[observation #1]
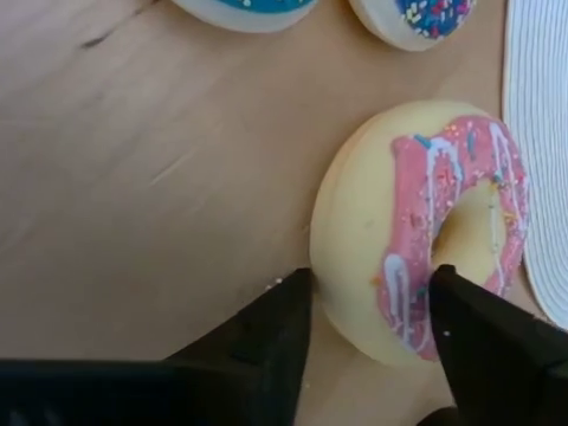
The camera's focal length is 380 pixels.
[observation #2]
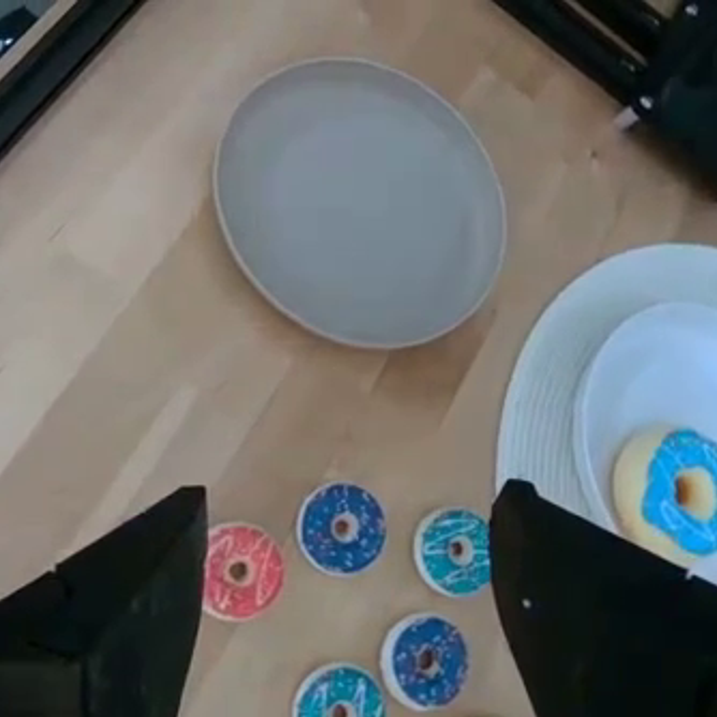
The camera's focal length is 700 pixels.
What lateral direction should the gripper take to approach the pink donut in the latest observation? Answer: left
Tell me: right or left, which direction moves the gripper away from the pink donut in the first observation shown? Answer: left
